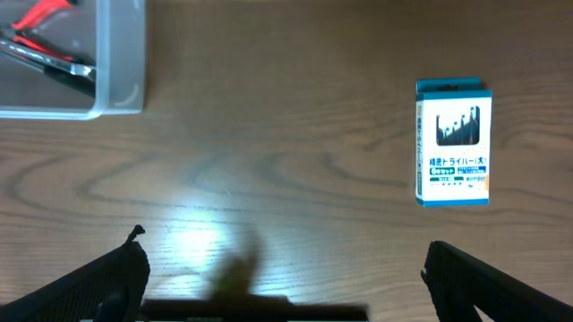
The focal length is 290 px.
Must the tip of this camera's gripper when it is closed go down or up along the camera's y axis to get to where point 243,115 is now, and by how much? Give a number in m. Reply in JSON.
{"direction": "up", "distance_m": 0.088}

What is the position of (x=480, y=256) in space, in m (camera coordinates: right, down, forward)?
(0.247, 0.122, 0.362)

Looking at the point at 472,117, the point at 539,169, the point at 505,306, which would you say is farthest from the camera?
the point at 539,169

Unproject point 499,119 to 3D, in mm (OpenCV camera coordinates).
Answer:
(258, -48, 345)

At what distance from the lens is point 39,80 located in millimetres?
354

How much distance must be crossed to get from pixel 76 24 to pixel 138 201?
0.226 metres

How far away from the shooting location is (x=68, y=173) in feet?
1.207

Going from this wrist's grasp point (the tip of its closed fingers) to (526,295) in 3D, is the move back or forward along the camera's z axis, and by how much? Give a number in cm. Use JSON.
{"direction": "back", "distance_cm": 3.3}

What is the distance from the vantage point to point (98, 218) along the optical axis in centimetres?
37.3

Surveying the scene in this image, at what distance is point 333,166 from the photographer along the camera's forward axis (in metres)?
0.357

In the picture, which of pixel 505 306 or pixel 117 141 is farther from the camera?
pixel 117 141

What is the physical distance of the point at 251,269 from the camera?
37.3 centimetres

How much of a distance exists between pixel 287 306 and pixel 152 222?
0.674 ft

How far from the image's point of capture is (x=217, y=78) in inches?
13.80

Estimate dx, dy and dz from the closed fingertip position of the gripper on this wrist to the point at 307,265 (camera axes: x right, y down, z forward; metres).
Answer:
(0.030, 0.100, 0.275)

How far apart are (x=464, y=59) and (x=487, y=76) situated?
0.035 m

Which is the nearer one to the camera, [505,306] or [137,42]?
[505,306]

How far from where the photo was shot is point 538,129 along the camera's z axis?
0.345m

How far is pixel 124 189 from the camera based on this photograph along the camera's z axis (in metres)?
0.367

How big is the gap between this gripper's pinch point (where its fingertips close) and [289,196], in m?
0.268

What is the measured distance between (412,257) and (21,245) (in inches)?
20.02

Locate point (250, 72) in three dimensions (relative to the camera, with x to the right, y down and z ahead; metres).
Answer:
(-0.040, -0.104, 0.349)

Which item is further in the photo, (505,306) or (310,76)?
(310,76)

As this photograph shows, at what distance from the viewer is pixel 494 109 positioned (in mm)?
344

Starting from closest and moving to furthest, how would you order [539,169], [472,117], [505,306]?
1. [505,306]
2. [472,117]
3. [539,169]

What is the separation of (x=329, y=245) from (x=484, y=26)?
12.59 inches

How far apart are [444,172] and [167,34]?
364 mm
